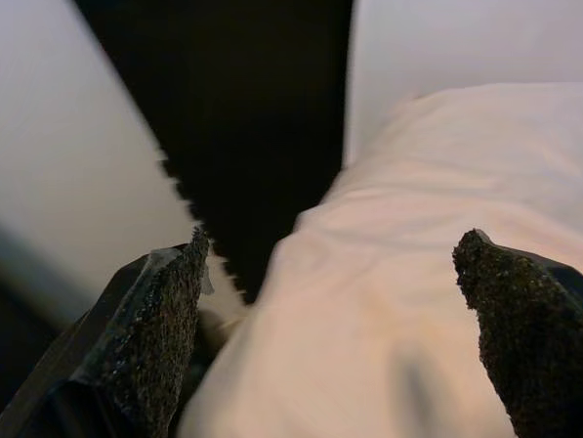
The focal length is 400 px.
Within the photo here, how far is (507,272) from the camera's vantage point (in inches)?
3.35

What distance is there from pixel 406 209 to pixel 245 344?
0.614ft

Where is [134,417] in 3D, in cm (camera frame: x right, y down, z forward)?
(-2.6, 3.3, 6.7)

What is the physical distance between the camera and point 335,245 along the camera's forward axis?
14.15 inches

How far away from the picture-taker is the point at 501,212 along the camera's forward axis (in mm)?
325

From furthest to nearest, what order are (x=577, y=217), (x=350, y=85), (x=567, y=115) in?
(x=350, y=85), (x=567, y=115), (x=577, y=217)

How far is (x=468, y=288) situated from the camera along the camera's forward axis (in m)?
0.104

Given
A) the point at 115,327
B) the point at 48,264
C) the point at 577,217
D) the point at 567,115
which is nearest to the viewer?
the point at 115,327

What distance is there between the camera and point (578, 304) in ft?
0.221

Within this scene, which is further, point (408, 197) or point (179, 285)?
point (408, 197)

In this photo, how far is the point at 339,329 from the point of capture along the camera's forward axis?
0.989ft

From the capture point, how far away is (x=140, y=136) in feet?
2.342

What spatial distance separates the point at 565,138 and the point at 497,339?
1.329ft

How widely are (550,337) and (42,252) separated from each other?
37.66 inches

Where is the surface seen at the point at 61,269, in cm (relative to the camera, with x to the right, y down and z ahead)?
(-49.9, 10.8, 85.9)

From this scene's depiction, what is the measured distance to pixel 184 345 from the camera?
0.090 meters

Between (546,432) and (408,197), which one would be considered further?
(408,197)

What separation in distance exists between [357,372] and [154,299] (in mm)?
235

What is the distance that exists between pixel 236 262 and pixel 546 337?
770mm

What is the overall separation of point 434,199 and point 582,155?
15.8cm

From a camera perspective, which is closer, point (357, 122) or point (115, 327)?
point (115, 327)

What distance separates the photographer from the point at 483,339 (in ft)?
0.309

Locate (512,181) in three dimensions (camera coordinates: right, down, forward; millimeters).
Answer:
(198, -34, 355)
